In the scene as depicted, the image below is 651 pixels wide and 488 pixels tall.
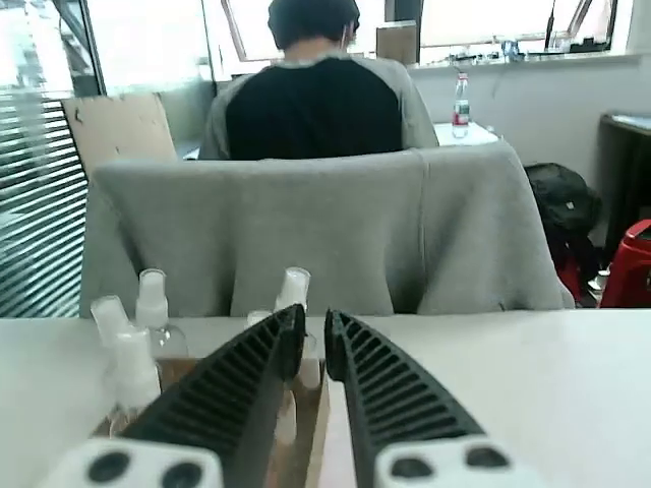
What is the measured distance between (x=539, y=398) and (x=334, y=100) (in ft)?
2.043

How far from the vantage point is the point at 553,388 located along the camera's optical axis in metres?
0.413

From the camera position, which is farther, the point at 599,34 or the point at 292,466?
the point at 599,34

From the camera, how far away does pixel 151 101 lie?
1546mm

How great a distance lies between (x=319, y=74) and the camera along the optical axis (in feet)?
2.760

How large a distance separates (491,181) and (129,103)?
1287 mm

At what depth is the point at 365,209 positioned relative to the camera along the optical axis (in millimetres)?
470

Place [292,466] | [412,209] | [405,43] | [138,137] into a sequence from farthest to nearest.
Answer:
[405,43] > [138,137] > [412,209] > [292,466]

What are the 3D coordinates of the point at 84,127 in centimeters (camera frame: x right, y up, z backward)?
(-65.2, 30.5, -120.2)

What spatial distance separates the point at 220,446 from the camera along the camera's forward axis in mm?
82

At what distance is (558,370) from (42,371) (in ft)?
1.740

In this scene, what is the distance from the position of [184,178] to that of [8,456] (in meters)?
0.289

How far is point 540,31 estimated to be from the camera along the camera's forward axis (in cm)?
231.3

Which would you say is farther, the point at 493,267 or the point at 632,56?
the point at 632,56

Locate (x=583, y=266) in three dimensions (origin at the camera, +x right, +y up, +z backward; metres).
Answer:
(1.160, -0.106, -2.150)

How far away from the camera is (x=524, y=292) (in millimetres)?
531

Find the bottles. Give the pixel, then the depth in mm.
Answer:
(153, 305), 333 mm

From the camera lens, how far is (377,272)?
51.0 cm
